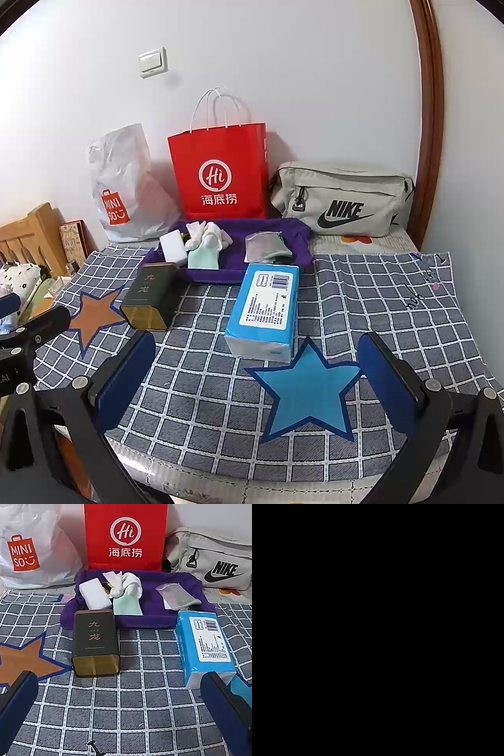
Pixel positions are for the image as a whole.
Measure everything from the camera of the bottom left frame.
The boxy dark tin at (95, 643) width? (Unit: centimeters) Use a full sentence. A grasp on the boxy dark tin at (95, 643) requires a jaw opening of about 7.7 centimeters.
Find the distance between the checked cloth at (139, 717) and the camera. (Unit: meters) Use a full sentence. The range from the camera to the checked cloth at (139, 717) is 0.294 meters.
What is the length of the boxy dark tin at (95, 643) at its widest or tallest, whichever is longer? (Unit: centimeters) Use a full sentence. The actual length of the boxy dark tin at (95, 643) is close to 13.0 centimeters.
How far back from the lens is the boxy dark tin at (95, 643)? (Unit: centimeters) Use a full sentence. The camera sees the boxy dark tin at (95, 643) at a depth of 33.5 centimeters.
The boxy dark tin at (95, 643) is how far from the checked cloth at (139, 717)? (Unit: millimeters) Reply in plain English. Straight-line distance, the checked cloth at (139, 717) to the boxy dark tin at (95, 643): 143 millimeters.
